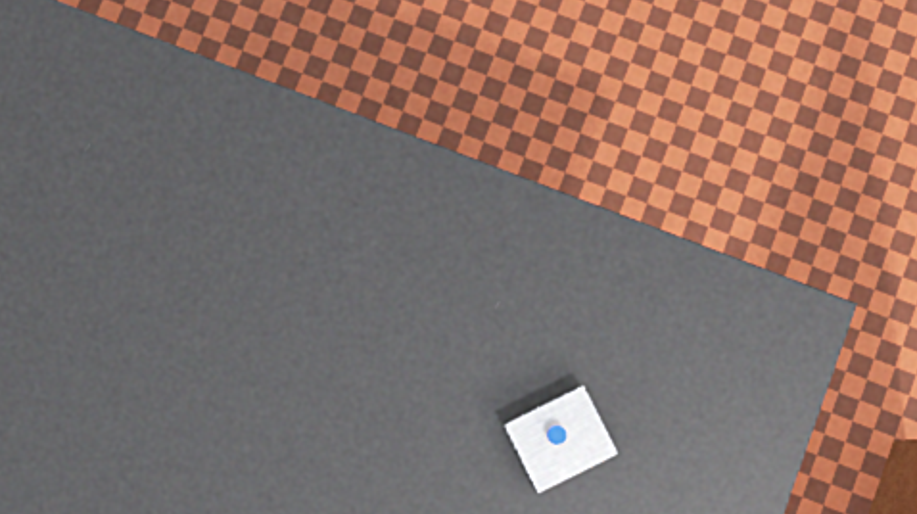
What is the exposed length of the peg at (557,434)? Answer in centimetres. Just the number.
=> 1.1
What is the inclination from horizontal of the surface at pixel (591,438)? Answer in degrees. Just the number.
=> 0
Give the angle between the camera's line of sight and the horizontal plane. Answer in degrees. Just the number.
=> 79
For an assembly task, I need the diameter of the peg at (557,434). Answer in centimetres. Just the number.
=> 1.6
